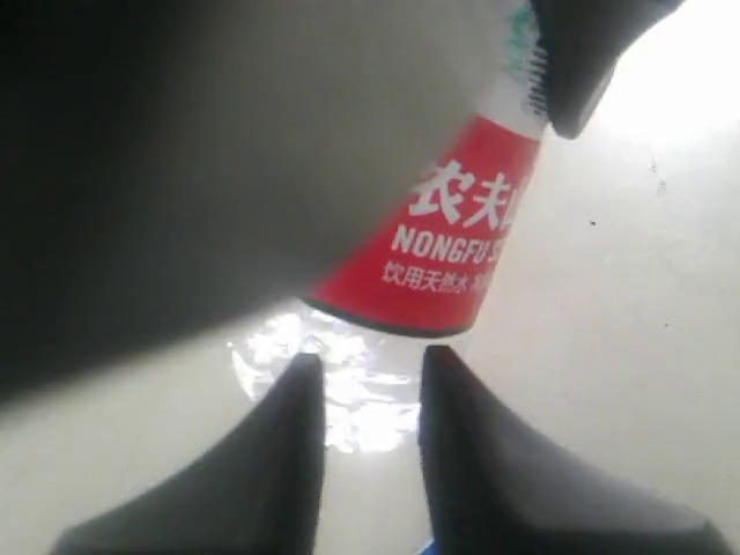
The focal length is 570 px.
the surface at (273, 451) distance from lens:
3.4 inches
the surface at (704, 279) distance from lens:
8.9 inches
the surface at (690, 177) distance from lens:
10.5 inches
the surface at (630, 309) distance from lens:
9.0 inches
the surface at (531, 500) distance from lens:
2.4 inches
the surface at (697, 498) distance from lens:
6.9 inches
